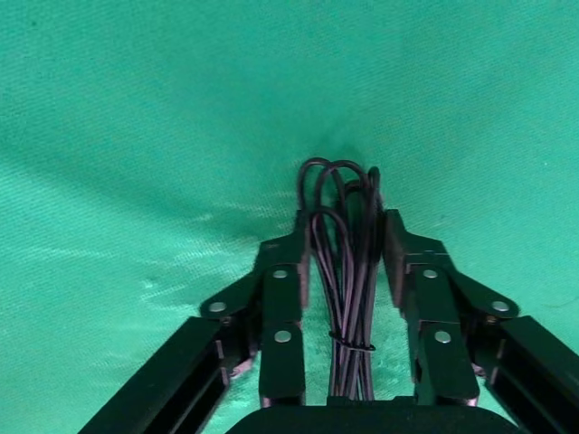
point [492, 357] compared to point [51, 152], nearer:
Point [492, 357]
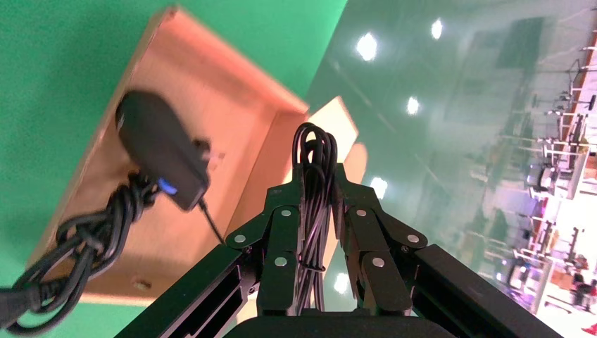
point [96, 165] compared to point [436, 301], nearer:
Point [436, 301]
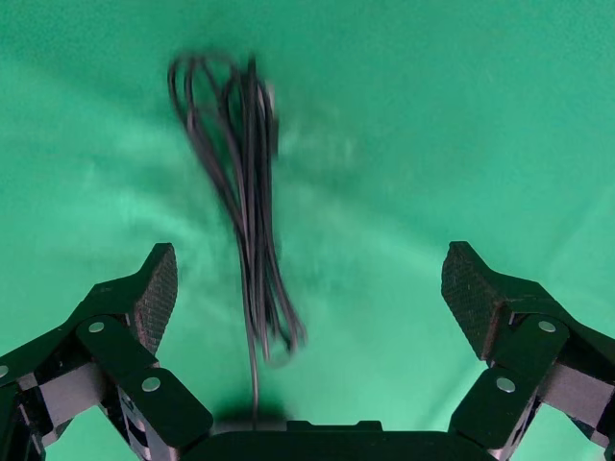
point [356, 21] compared to point [552, 161], nearer:
Point [356, 21]
